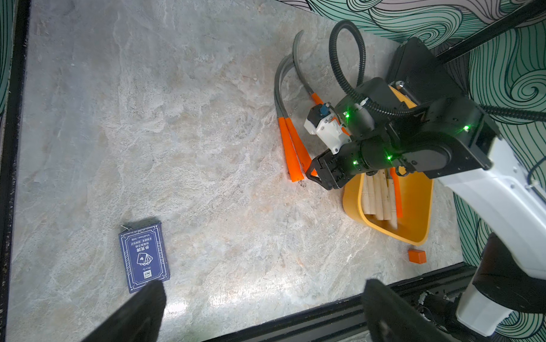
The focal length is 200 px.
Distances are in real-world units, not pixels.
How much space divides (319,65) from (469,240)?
2.458ft

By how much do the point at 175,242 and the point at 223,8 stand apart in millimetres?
484

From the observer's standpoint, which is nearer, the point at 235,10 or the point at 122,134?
the point at 122,134

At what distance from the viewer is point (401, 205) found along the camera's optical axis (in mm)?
597

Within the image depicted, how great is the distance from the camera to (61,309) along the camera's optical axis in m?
0.287

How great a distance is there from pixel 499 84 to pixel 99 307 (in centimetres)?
118.5

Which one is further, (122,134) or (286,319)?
(286,319)

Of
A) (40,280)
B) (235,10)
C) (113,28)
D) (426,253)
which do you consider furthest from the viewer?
(426,253)

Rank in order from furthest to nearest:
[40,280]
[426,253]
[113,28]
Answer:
[426,253]
[113,28]
[40,280]

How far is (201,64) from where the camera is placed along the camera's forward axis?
420 mm

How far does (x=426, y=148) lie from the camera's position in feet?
0.784

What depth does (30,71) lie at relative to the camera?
0.998ft

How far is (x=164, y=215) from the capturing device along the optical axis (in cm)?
35.8

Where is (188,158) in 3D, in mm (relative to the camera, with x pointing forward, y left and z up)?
(386, 165, 22)

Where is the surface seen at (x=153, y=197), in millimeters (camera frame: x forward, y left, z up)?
(354, 216, -46)

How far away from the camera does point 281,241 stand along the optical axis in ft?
1.469

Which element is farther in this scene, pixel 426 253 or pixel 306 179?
pixel 426 253

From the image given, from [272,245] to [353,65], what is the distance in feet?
1.741

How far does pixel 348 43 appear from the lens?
61.6 cm

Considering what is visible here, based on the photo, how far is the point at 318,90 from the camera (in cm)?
54.5

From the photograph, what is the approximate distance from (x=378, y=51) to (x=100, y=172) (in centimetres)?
79.9

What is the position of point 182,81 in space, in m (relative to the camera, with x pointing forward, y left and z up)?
(0.399, 0.182, 0.167)

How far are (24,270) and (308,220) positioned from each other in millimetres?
489
